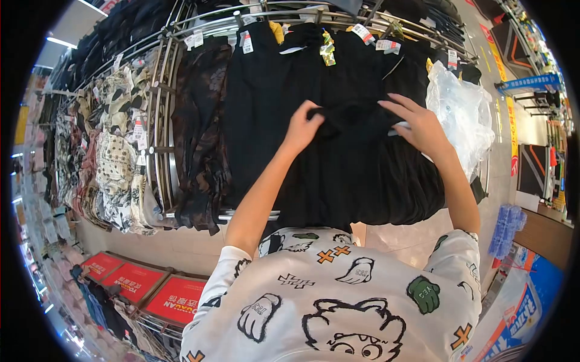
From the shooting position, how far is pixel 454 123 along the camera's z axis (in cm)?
52.2

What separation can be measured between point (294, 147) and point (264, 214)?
0.16 meters

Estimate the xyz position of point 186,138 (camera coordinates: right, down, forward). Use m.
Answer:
(-0.402, -0.144, 0.586)

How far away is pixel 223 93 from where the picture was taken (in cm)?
58.6

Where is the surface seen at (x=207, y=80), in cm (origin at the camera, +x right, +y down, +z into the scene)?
(-32.7, -35.8, 56.1)

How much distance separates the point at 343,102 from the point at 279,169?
13.45 inches

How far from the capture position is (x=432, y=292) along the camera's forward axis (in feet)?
0.58

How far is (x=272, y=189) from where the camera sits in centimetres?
38.6

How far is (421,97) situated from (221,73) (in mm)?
738

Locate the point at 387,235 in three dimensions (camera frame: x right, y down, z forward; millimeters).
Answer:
(847, 536, 1502)

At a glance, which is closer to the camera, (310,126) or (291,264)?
(291,264)

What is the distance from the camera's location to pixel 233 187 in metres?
0.60

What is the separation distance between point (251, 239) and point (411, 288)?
11.93 inches

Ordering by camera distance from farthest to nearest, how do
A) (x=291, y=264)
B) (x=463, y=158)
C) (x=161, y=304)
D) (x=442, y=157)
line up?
(x=161, y=304) → (x=463, y=158) → (x=291, y=264) → (x=442, y=157)

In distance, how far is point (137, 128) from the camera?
18.66 inches

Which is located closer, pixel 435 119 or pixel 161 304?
pixel 435 119

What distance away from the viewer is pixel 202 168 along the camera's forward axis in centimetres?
61.0

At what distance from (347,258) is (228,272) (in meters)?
0.23

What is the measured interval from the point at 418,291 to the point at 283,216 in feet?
1.50

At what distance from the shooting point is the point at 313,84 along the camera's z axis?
54.7 cm

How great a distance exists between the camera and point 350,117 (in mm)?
557

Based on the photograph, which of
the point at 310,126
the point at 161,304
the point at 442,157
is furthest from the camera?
the point at 161,304
